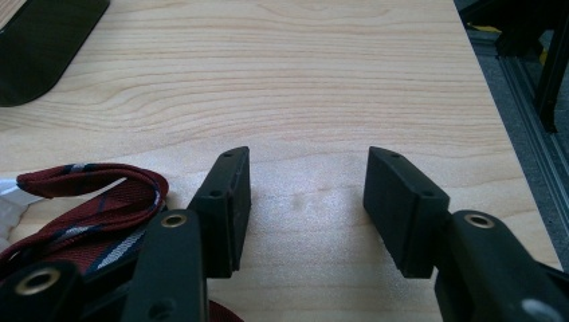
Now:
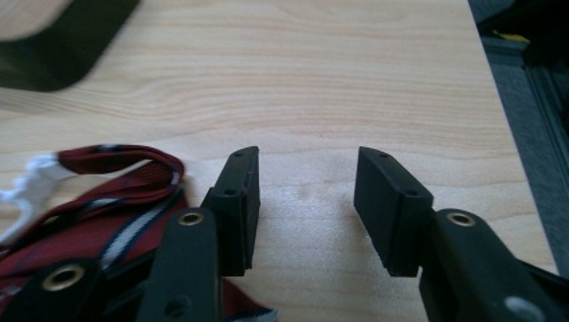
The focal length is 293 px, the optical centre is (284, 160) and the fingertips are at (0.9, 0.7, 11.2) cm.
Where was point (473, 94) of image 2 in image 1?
[463, 89]
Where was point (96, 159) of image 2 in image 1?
[65, 181]
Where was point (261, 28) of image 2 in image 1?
[240, 28]
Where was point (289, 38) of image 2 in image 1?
[271, 37]
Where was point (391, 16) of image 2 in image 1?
[374, 11]
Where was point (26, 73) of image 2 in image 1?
out of view
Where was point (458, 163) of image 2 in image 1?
[454, 161]
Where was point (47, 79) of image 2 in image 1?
[7, 93]
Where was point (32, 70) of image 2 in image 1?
out of view
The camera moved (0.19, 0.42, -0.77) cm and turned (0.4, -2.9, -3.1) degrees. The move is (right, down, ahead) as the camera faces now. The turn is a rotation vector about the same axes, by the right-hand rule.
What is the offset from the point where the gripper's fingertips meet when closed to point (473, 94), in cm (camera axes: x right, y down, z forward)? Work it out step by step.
Match in image 1: (463, 89)
Lens distortion: small
Corrected for the turn = (463, 89) rotated by (-0.4, 2.9, 3.1) degrees = (487, 99)
Shift in x = 487 - 473 = 14 px
Pixels from centre = 487 - 284 = 203 px
Depth = (focal length * move right - pixels from centre * move ahead) / shift = (293 * 0.19 - 203 * (-0.77)) / 14 = (55.67 - (-156.31)) / 14 = 211.98 / 14 = 15.1 cm
Right of the camera ~ 9.9 cm
Down from the camera ~ -3.5 cm
Offset = (right, down, depth) - fingertips = (9.9, -3.5, 15.1) - (0.9, 0.7, 11.2) = (9.0, -4.2, 3.9) cm
Between the fingers? no
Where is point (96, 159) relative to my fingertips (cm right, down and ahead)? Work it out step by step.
Match in image 1: (65, 181)
Lens distortion: small
Corrected for the turn = (65, 181) rotated by (-0.4, 2.9, 3.1) degrees = (86, 171)
Shift in y = 171 - 159 = 12 px
Pixels from centre = 171 - 160 = 11 px
Depth = (focal length * move down - pixels from centre * move ahead) / shift = (293 * 0.42 - 11 * (-0.77)) / 12 = (123.06 - (-8.47)) / 12 = 131.53 / 12 = 11.0 cm
Right of the camera = (x - centre x) * depth / focal length = (96 - 284) * 11.0 / 293 = -7.1 cm
Down from the camera = (y - centre y) * depth / focal length = (159 - 160) * 11.0 / 293 = 0.0 cm
Offset = (right, down, depth) - fingertips = (-7.1, 0.0, 11.0) - (0.9, 0.7, 11.2) = (-8.0, -0.7, -0.2) cm
Between the fingers? no
